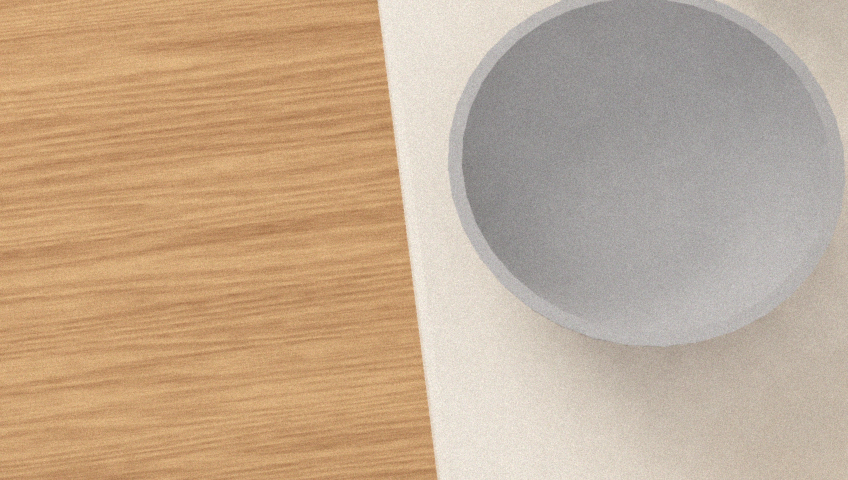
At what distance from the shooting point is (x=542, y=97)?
380 millimetres

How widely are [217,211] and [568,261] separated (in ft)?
2.293

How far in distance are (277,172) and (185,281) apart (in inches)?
3.56

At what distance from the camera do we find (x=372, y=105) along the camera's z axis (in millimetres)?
1077

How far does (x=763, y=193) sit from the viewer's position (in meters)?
0.372

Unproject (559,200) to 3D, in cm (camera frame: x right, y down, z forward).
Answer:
(3.0, -0.9, 37.6)

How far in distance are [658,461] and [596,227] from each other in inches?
2.10

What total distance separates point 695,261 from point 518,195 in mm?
41

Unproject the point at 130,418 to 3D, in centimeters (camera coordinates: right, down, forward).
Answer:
(-17.3, 10.5, 100.1)

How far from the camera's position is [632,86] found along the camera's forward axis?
0.384 metres

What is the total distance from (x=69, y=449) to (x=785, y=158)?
702 mm

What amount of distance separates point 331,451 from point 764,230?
2.129ft

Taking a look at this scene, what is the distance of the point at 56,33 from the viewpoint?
1.100 metres

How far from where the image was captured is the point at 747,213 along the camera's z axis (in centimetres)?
37.3

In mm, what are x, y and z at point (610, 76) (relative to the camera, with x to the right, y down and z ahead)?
(42, -37, 383)

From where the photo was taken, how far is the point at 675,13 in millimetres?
373

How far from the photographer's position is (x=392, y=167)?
3.479 ft

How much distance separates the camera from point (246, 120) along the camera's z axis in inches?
42.30
